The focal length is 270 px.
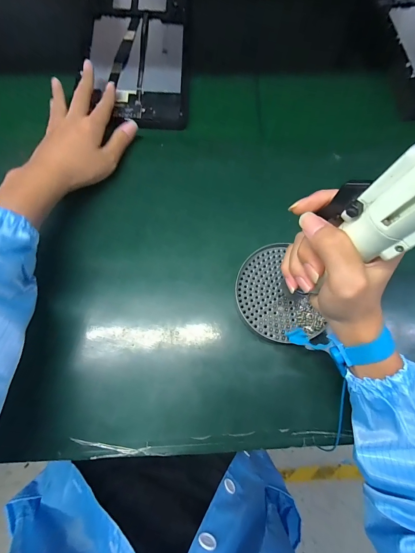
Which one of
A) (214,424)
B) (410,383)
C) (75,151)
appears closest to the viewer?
(410,383)

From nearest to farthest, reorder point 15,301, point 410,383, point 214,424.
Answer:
point 410,383 → point 15,301 → point 214,424

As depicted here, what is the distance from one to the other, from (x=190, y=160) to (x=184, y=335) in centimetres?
24.2

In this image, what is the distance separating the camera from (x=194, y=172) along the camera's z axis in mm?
392

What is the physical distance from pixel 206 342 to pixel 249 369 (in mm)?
56

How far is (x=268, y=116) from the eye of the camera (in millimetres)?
408

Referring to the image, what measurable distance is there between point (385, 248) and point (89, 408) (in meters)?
0.334

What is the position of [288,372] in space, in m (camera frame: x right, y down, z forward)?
(0.091, 0.108, 0.296)

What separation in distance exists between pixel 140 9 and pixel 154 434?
59.4cm

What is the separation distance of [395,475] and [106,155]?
43.8cm

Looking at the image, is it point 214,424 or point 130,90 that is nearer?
point 214,424

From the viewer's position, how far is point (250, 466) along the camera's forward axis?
1.455 ft

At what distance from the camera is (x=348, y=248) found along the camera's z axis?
0.572 feet

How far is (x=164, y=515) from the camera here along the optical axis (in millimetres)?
305

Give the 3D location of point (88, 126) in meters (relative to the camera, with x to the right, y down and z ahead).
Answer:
(-0.137, -0.173, 0.337)

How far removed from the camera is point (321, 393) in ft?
0.948

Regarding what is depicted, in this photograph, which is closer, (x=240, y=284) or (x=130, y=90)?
(x=240, y=284)

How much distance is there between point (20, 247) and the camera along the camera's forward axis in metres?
0.257

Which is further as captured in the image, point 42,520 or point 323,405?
point 42,520

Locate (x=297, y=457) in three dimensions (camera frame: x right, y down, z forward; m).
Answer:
(0.314, 0.631, 0.902)

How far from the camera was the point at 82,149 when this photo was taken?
324mm

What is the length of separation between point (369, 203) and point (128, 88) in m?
0.378

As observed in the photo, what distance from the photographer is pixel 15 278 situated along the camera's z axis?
0.255m
